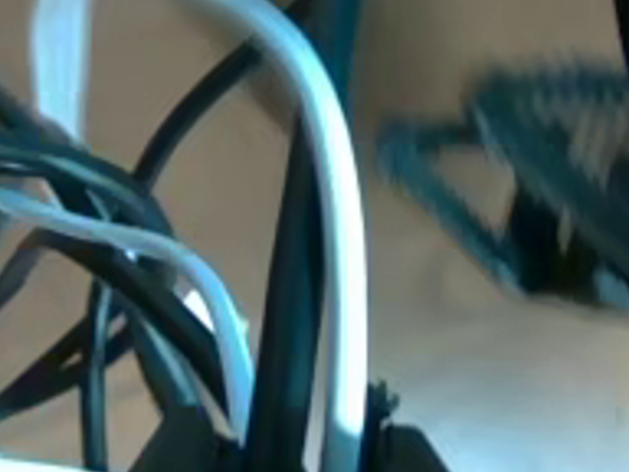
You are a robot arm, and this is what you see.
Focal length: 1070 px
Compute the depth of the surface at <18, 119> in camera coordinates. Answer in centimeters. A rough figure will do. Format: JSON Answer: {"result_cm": 35}
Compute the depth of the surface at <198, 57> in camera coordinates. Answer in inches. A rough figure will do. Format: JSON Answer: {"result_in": 17}
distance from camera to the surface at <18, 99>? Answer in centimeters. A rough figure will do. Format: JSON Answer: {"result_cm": 35}
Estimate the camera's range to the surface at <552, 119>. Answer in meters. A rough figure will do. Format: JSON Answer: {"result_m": 0.30}
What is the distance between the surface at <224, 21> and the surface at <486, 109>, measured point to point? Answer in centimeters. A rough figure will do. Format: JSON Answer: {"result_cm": 16}
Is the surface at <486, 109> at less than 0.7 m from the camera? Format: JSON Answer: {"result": true}
